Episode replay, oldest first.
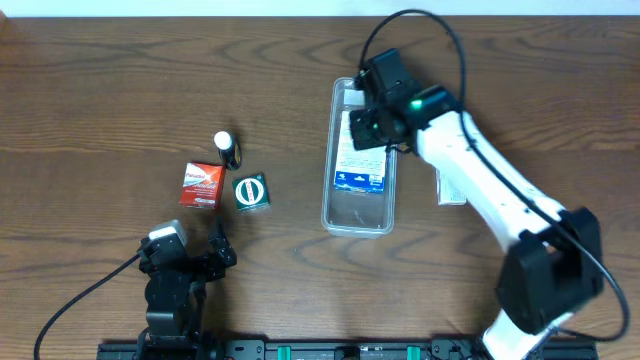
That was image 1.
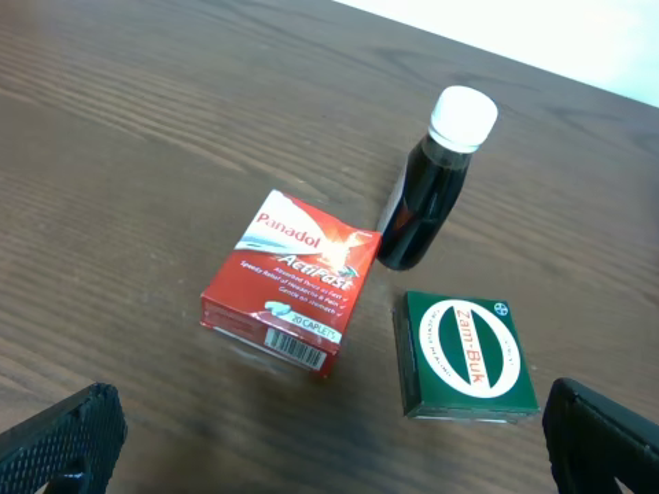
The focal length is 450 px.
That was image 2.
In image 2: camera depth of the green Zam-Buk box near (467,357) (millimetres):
229
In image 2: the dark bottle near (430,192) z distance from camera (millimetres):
243
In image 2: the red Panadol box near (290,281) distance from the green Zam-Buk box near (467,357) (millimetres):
99
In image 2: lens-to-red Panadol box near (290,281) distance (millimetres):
229
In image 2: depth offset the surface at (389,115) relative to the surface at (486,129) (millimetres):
182
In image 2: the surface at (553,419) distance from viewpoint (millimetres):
93
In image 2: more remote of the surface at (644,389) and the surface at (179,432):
surface at (644,389)
